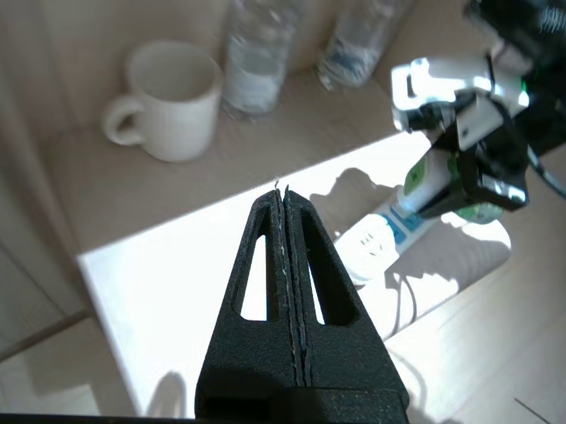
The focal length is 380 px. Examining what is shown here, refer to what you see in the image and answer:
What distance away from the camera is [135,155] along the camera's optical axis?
43.7 centimetres

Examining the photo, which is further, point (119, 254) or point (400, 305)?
point (400, 305)

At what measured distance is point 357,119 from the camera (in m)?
0.564

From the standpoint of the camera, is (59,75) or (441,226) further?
(441,226)

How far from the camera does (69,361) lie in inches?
36.98

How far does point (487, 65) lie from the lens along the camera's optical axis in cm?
28.5

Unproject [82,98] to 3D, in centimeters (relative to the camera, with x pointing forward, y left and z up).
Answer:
(40.6, 22.2, 12.6)

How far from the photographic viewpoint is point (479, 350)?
1306mm

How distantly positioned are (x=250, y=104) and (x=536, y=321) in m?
1.425

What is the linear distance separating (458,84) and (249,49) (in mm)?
211

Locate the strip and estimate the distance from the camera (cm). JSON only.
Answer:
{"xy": [407, 219], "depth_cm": 42.2}

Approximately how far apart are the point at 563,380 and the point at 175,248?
149.0 centimetres

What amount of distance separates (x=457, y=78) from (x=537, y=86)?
0.050 meters

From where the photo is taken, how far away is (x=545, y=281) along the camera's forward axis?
1518 millimetres

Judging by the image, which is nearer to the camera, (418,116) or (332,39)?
(418,116)

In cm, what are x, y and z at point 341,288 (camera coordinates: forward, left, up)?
(9.7, -1.4, -1.9)

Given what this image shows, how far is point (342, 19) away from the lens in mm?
480

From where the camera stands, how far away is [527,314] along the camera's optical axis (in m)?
1.426
